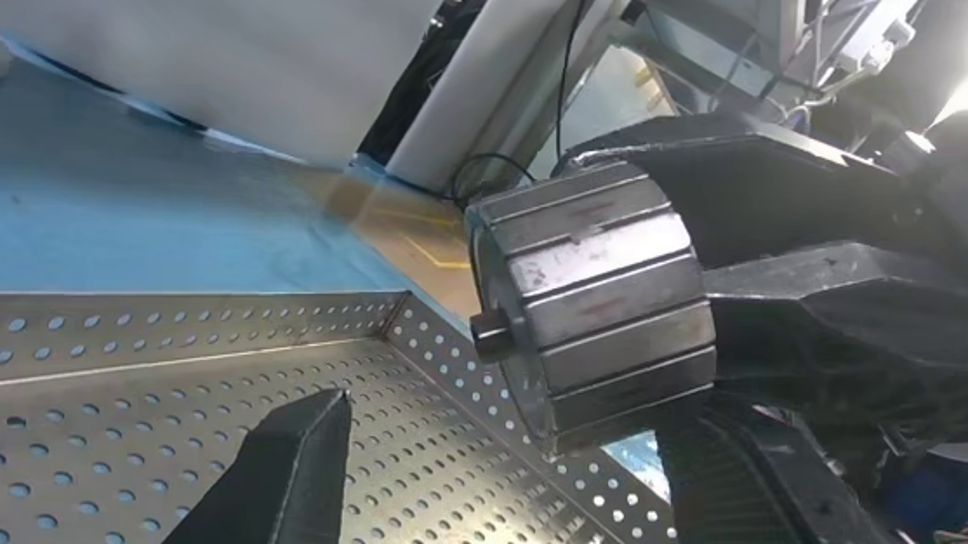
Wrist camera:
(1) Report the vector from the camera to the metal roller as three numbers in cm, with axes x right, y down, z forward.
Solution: (1.9, -0.2, 7.8)
